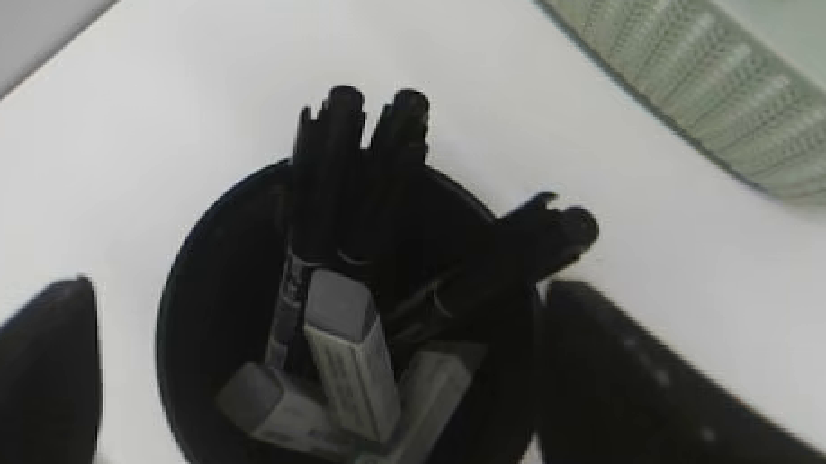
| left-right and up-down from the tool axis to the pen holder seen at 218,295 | 2cm left, 4cm down |
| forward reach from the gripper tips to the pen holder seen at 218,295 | 8cm |
